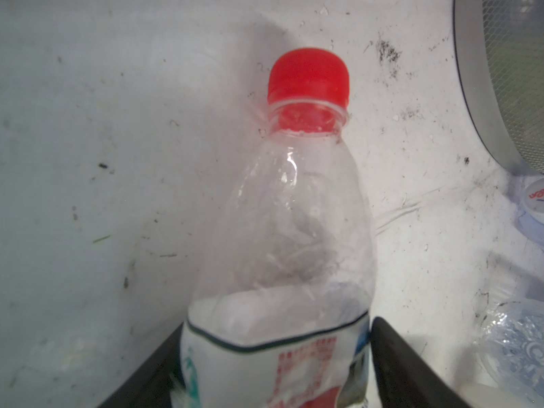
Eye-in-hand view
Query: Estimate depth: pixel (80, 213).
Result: Seen from the camera, pixel (80, 213) lies at a depth of 85 mm.
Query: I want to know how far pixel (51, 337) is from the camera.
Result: In this image, the depth of pixel (51, 337) is roughly 85 mm.
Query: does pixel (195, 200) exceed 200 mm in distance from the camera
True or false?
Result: false
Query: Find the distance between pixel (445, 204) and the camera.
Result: From the viewpoint of this photo, pixel (445, 204) is 156 mm away.
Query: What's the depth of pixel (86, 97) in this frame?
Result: From the lens, pixel (86, 97) is about 84 mm away.
